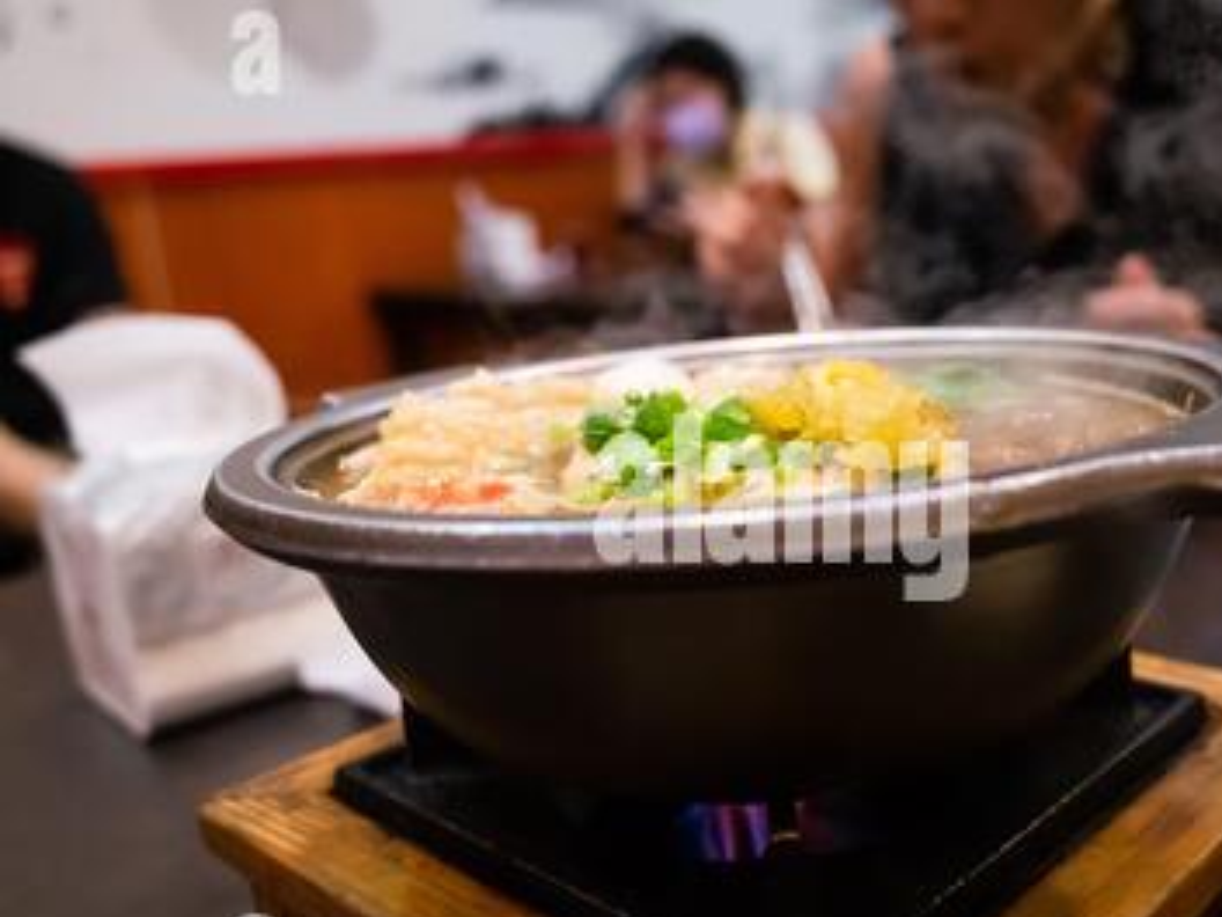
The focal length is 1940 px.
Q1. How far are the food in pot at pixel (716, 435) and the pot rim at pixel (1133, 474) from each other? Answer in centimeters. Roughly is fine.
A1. approx. 12 centimeters

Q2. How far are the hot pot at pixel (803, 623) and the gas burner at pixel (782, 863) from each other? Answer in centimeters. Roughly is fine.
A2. approx. 7 centimeters

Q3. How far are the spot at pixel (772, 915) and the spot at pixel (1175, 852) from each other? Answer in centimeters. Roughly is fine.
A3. approx. 9 centimeters

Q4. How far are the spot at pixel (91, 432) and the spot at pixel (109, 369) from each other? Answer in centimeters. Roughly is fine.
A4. approx. 2 centimeters

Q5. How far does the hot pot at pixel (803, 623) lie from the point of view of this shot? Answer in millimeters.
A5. approx. 343 millimeters

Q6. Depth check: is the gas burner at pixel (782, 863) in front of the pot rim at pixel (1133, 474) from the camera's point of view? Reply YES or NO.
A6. NO

